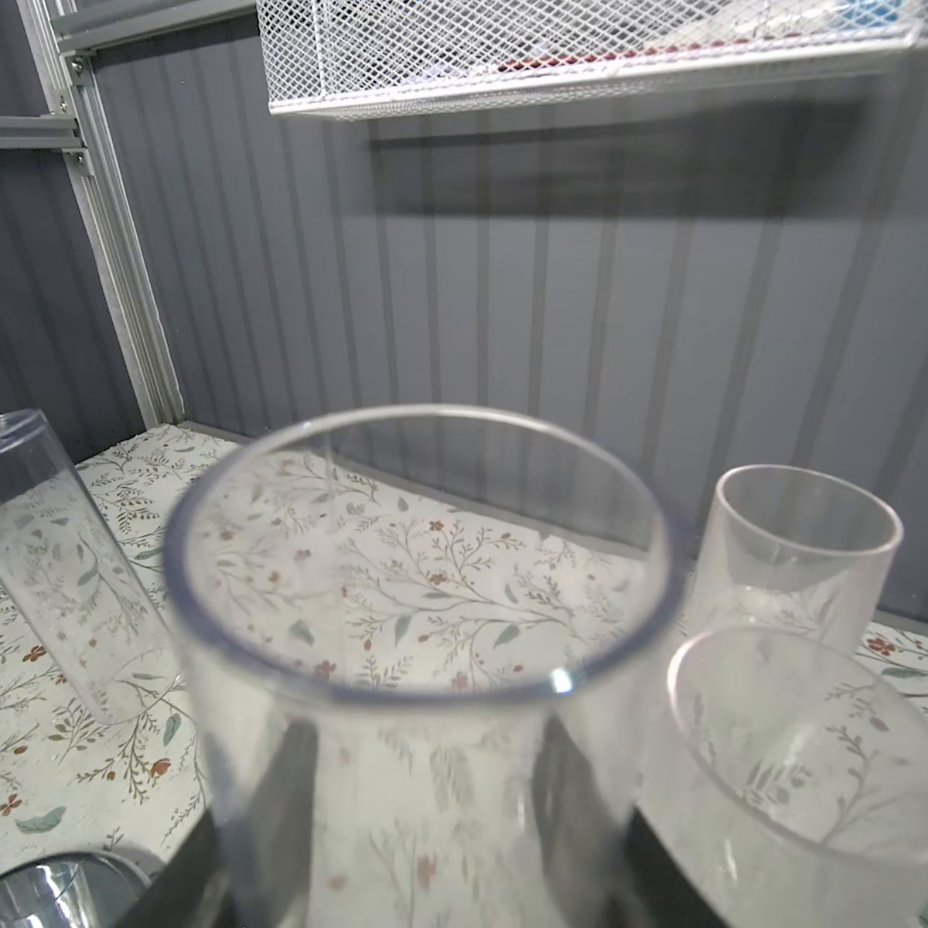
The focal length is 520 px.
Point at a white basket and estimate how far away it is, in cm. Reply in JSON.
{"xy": [361, 59], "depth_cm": 34.8}
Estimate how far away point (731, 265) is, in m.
0.392
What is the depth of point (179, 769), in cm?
33.5
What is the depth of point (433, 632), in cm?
11.2
